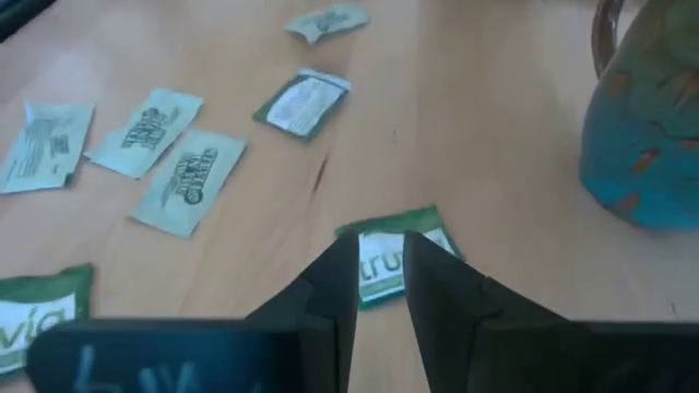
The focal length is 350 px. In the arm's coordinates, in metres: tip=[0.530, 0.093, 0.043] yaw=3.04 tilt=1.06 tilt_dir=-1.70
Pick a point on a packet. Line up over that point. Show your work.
Packet: at (384, 265)
Spot straight below the gripper: (370, 313)
Gap right in the picture ≈ 0.007 m
Gap up in the picture ≈ 0.021 m
Picture right, in the arm's axes = (cos(yaw), sin(yaw)) = (cos(3.04), sin(3.04)) = (-0.995, 0.101)
Picture up, in the arm's axes = (-sin(yaw), cos(yaw)) = (-0.101, -0.995)
Move = gap right × picture right + gap up × picture up = 0.007 × (-0.995, 0.101) + 0.021 × (-0.101, -0.995) = (-0.009, -0.020) m
New position = tip + move = (0.530, 0.093) + (-0.009, -0.020) = (0.521, 0.073) m
Length of the move = √((-0.009)² + (-0.020)²) = 0.022 m
Lined up before the move (within 0.02 m)? 0.022 ≥ 0.02, so no
